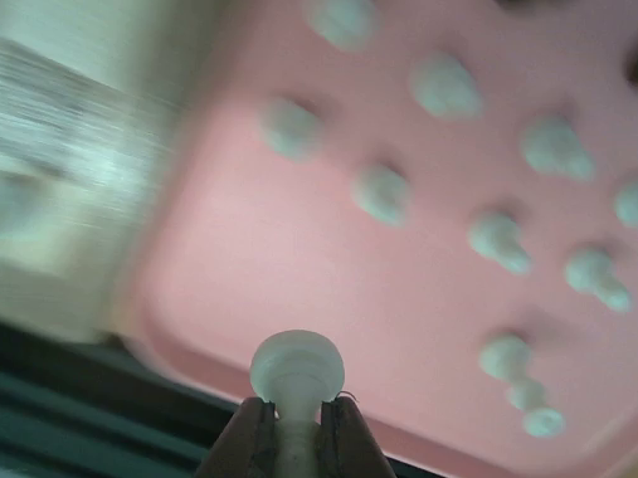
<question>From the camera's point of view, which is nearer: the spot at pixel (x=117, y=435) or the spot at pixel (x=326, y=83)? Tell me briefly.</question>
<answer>Closer: the spot at pixel (x=326, y=83)</answer>
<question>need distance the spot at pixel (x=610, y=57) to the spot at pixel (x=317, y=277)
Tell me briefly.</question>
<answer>About 11.2 cm.</answer>
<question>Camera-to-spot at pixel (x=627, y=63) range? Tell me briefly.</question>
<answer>Somewhere near 14.8 cm.</answer>
